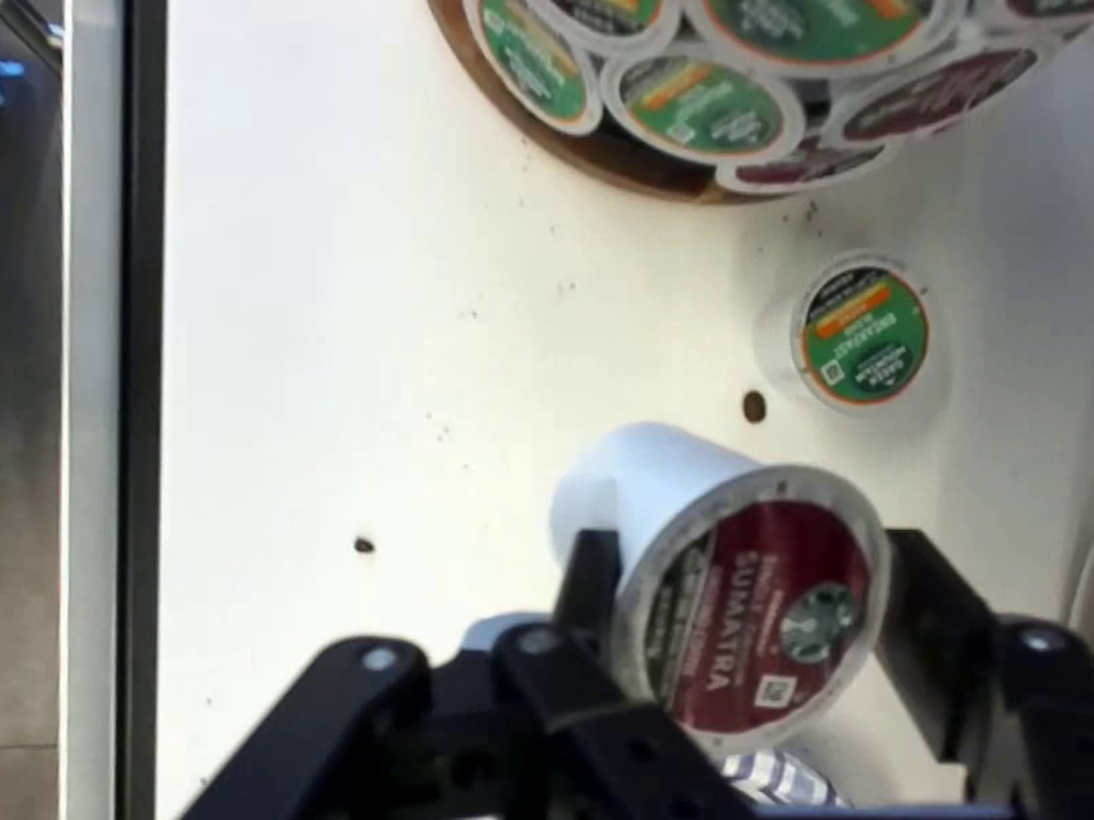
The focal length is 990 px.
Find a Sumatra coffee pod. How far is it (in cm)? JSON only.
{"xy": [753, 541], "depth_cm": 15.0}
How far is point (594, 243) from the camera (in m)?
0.319
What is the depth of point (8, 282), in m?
1.071
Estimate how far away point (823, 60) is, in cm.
19.4
